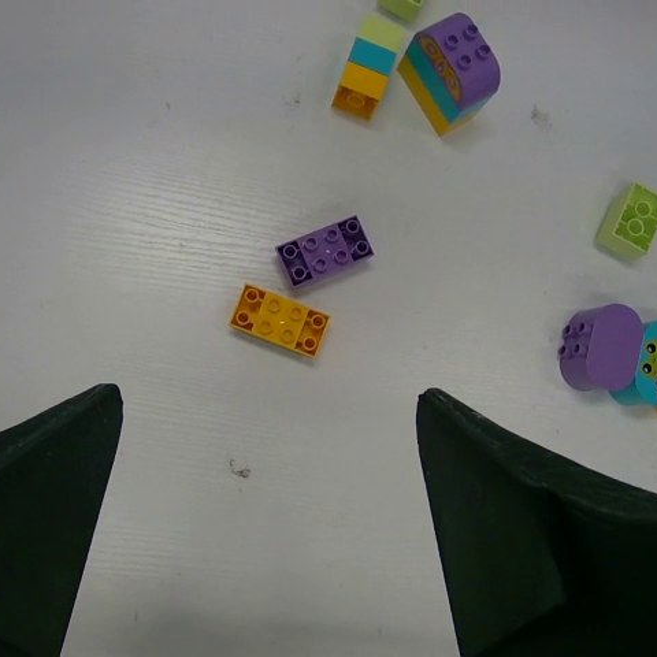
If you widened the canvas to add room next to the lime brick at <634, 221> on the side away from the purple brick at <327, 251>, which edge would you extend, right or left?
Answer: right
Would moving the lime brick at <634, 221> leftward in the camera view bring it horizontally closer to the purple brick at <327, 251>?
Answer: yes
